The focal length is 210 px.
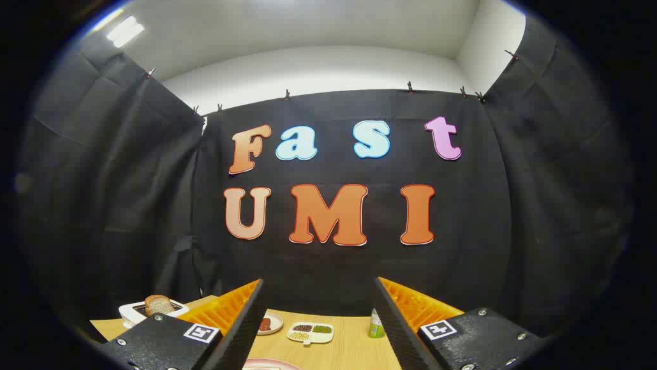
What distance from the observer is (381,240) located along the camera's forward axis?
883 mm

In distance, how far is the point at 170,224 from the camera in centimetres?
97.5

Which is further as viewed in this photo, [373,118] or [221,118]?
[221,118]

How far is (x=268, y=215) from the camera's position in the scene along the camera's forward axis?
103.3cm

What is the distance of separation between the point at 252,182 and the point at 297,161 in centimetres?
29.5

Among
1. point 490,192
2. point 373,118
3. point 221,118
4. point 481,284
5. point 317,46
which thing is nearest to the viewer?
point 481,284

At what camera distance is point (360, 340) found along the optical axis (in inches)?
19.31

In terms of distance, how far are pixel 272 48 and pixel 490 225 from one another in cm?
312.0

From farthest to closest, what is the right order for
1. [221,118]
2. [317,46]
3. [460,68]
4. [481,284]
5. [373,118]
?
[317,46] > [460,68] > [221,118] > [373,118] > [481,284]

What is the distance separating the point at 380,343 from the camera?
45.9 cm

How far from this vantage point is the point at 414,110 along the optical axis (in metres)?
1.163

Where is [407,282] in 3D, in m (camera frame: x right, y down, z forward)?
(0.359, 0.491, 0.786)

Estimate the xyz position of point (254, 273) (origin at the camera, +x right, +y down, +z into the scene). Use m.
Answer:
(-0.386, 0.534, 0.960)

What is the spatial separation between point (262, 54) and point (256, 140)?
6.788ft

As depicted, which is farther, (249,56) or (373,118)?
(249,56)

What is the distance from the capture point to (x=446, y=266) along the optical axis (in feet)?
2.545

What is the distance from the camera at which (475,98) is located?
1.124m

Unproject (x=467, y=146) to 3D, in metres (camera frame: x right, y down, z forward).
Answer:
(0.791, -0.263, 0.988)

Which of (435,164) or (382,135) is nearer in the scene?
(435,164)

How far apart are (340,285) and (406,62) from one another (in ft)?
7.952

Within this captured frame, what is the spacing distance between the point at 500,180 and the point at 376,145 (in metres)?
0.746

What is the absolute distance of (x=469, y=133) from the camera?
1.018 meters

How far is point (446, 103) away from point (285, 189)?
3.993ft
